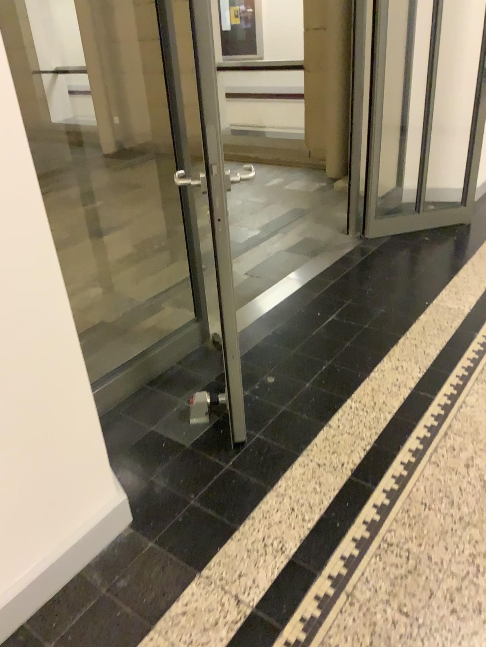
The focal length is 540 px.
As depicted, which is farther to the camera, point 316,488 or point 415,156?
point 415,156

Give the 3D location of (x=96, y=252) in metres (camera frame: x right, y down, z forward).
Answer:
(-0.59, -0.26, 2.17)

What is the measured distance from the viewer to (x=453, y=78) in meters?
4.04

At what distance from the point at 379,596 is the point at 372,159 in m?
2.83

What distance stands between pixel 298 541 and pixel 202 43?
4.99 feet

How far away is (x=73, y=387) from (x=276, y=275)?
85.9 inches

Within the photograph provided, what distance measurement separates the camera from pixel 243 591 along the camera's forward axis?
62.8 inches

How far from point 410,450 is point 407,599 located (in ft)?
2.04

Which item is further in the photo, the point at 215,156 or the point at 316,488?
the point at 316,488

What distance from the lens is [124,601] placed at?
1.59 meters

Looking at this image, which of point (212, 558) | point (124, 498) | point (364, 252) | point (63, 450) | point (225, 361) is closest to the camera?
point (63, 450)

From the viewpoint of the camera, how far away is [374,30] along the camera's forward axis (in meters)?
3.28

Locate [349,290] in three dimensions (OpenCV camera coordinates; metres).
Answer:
(0.65, -0.16, 3.26)

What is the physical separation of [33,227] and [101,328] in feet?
5.86

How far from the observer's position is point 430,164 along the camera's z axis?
14.3 feet

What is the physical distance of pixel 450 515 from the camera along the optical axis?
5.83 ft

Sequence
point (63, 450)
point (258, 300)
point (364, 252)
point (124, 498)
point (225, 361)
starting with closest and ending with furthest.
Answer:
point (63, 450), point (124, 498), point (225, 361), point (258, 300), point (364, 252)

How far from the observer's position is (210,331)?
2.78m

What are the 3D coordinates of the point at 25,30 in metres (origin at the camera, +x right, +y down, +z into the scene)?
(-0.69, -0.92, 1.72)

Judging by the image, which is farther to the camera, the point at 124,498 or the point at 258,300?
the point at 258,300

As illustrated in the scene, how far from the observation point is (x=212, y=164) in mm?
1548

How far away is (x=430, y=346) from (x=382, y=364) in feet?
0.98

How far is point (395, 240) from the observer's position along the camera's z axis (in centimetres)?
389
